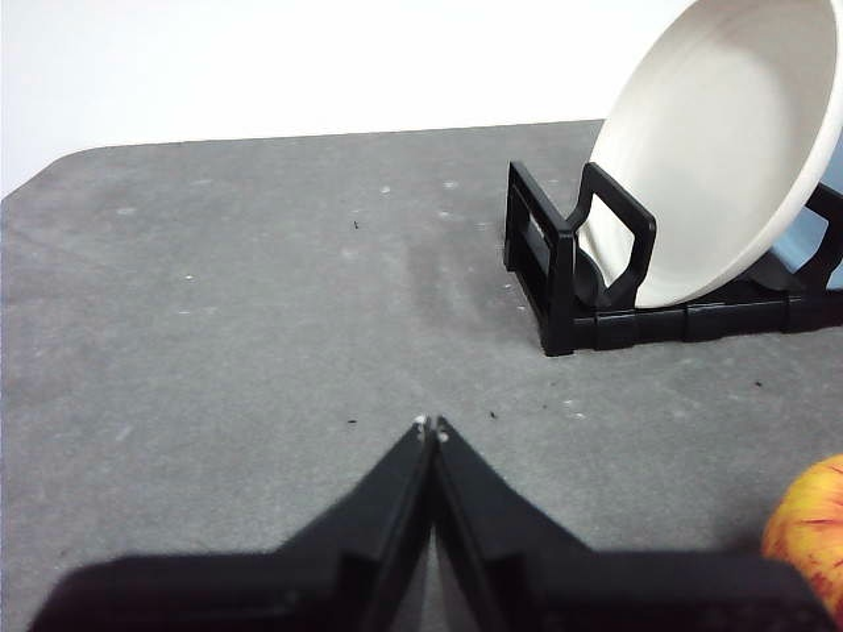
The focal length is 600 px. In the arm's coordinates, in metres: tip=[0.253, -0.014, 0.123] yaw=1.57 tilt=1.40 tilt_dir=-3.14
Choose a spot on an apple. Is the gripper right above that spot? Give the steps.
Apple: at (804, 533)
Spot straight below the gripper: below the picture
Offset right in the picture ≈ 0.112 m
Offset up in the picture ≈ 0.023 m
Picture right, in the arm's axes = (cos(yaw), sin(yaw)) = (cos(1.57), sin(1.57)) = (0.001, 1.000)
Picture up, in the arm's axes = (-sin(yaw), cos(yaw)) = (-1.000, 0.001)
Move = offset right × picture right + offset up × picture up = 0.112 × (0.001, 1.000) + 0.023 × (-1.000, 0.001) = (-0.023, 0.112) m
Target = tip + move = (0.253, -0.014) + (-0.023, 0.112) = (0.230, 0.098) m
Length of the move = √((-0.023)² + 0.112²) = 0.114 m
Lined up (within 0.02 m)? 0.114 ≥ 0.02, so no
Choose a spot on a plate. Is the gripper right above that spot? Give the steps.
Plate: at (721, 131)
Spot straight below the gripper: below the picture
Offset right in the picture ≈ 0.176 m
Offset up in the picture ≈ 0.271 m
Picture right, in the arm's axes = (cos(yaw), sin(yaw)) = (cos(1.57), sin(1.57)) = (0.001, 1.000)
Picture up, in the arm's axes = (-sin(yaw), cos(yaw)) = (-1.000, 0.001)
Move = offset right × picture right + offset up × picture up = 0.176 × (0.001, 1.000) + 0.271 × (-1.000, 0.001) = (-0.271, 0.176) m
Target = tip + move = (0.253, -0.014) + (-0.271, 0.176) = (-0.018, 0.162) m
Length of the move = √((-0.271)² + 0.176²) = 0.323 m
Lined up (within 0.02 m)? 0.323 ≥ 0.02, so no
